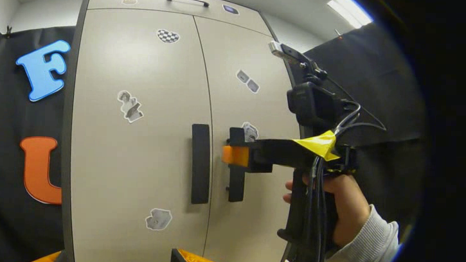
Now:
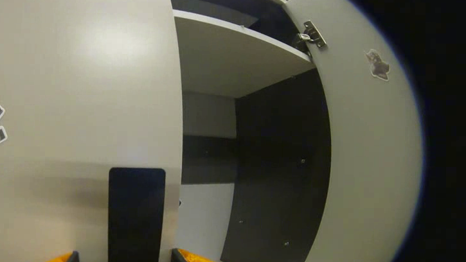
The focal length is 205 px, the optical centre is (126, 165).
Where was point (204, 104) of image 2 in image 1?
hidden
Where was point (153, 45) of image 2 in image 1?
[199, 81]
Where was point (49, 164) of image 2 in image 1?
[164, 127]
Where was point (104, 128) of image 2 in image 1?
[184, 114]
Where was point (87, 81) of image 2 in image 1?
[176, 96]
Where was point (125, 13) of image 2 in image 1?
[185, 63]
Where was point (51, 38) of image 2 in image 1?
[156, 74]
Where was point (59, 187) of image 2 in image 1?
[168, 136]
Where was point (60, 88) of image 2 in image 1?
[166, 98]
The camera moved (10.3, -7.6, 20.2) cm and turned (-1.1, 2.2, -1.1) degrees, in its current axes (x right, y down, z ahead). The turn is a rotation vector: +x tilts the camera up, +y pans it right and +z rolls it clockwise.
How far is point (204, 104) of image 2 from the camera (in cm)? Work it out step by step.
In image 1: hidden, so can't triangulate
Depth ≈ 42.4 cm
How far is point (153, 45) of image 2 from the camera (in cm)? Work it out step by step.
In image 1: (199, 81)
Lens distortion: too large to triangulate
Depth ≈ 13.0 cm
